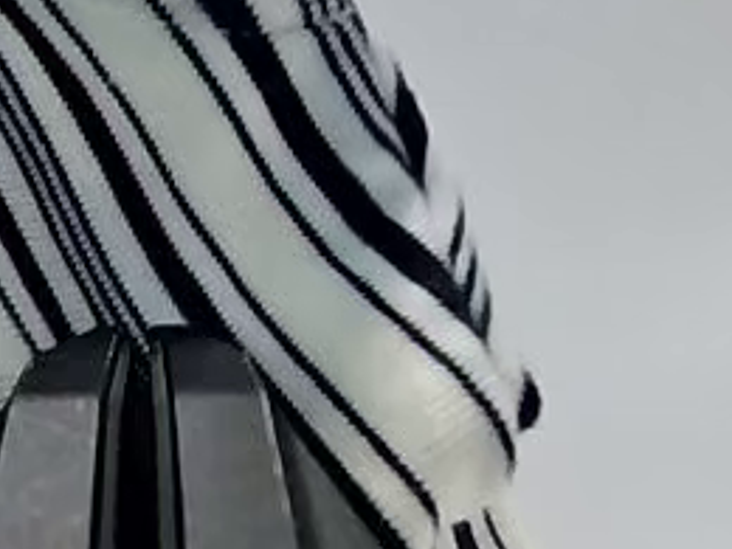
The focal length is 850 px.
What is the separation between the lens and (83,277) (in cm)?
10.3

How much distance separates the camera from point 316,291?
11.6cm

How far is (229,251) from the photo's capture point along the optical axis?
112 mm

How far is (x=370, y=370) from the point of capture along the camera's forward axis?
0.377ft

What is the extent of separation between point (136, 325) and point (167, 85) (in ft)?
0.11

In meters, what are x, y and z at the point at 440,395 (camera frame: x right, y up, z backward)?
(0.009, -0.016, -0.120)

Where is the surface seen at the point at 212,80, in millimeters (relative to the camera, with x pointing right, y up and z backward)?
(-21, 27, -116)

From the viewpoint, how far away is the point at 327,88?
0.12 metres

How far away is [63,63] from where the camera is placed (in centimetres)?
10.9

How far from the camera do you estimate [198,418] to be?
7.8cm

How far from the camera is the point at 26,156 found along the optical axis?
10.3 cm

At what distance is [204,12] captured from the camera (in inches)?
4.62

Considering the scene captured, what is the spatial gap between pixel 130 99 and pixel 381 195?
37 millimetres

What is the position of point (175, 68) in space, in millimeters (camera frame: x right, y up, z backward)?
(-26, 28, -115)
